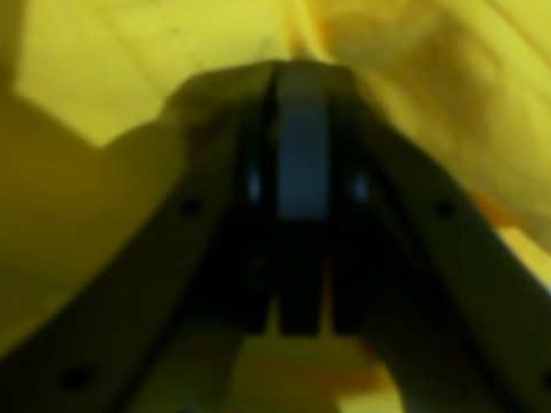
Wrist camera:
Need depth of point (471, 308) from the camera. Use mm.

65 mm

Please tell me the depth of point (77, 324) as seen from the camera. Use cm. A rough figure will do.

7 cm

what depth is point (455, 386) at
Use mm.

67 mm

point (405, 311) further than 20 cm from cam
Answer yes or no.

No

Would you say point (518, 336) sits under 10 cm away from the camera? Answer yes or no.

Yes

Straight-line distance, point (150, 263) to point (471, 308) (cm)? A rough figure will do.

4 cm

